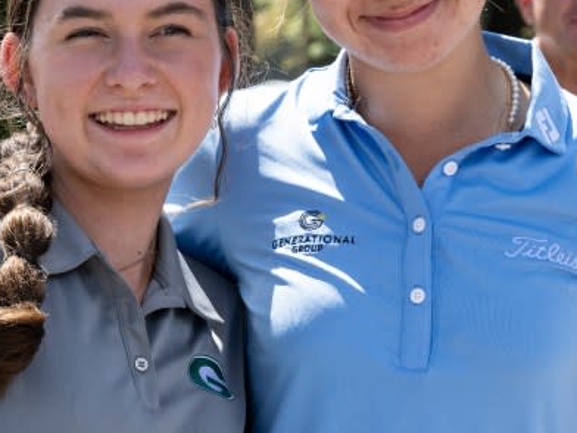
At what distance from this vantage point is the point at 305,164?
2399mm

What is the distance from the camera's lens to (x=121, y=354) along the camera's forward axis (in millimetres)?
2114

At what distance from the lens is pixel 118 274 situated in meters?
2.20

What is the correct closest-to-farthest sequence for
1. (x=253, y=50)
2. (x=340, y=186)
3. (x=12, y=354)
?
(x=12, y=354), (x=340, y=186), (x=253, y=50)

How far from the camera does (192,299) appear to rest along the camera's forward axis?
2276 millimetres

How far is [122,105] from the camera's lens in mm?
2183

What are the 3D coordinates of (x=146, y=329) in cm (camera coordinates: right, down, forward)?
(-20, 16, 219)

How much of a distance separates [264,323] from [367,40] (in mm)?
461

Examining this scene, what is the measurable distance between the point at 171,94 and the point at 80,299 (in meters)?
0.32

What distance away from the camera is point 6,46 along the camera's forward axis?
2.37m

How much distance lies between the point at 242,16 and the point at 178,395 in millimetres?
812

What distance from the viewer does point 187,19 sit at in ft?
7.46

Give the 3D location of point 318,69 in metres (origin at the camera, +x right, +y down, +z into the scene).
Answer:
(0.05, -0.25, 2.62)

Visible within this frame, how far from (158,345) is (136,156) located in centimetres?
27

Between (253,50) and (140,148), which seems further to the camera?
(253,50)

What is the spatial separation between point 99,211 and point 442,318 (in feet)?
1.74

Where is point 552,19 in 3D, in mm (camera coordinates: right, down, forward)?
(723, -538, 4167)

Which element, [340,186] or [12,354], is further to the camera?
[340,186]

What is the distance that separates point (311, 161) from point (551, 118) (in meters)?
0.38

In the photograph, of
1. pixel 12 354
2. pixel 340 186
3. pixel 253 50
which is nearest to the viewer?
pixel 12 354

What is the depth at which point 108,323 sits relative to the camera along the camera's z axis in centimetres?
214

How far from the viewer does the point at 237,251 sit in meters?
2.39
